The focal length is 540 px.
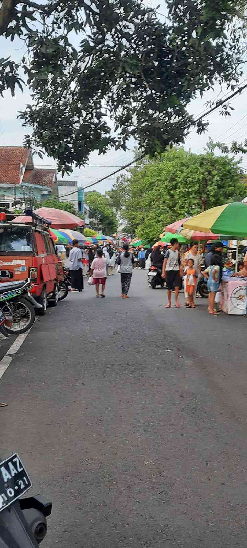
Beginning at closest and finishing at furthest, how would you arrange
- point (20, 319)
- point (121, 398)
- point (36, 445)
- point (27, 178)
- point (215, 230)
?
point (36, 445) < point (121, 398) < point (20, 319) < point (215, 230) < point (27, 178)

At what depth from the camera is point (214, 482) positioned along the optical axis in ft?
12.6

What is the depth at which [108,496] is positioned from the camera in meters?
3.61

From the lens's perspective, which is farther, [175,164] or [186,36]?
[175,164]

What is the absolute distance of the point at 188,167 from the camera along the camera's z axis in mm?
27281

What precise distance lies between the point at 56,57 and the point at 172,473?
5.19 m

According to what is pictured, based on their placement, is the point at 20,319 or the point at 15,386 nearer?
the point at 15,386

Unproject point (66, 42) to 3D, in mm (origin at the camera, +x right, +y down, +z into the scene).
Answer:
(-706, -2876, 6770)

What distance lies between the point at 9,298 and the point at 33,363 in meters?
2.20

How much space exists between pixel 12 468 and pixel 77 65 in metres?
6.36

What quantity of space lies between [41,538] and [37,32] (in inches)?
233

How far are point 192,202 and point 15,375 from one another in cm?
2111

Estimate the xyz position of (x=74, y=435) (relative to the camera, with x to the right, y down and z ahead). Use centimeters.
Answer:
(-43, 143, 480)

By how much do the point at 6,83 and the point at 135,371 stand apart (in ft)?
13.2

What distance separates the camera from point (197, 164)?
26.5 m

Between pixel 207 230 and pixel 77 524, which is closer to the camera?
pixel 77 524

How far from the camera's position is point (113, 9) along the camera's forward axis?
6.82 meters

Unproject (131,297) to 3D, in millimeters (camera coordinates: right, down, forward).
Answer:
(264, 817, 18656)

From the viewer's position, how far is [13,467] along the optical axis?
7.64 ft

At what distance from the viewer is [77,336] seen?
1012 cm

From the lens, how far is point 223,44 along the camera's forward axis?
7633 millimetres

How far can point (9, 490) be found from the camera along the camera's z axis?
225cm

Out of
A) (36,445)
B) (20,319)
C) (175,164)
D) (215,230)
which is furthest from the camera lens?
(175,164)
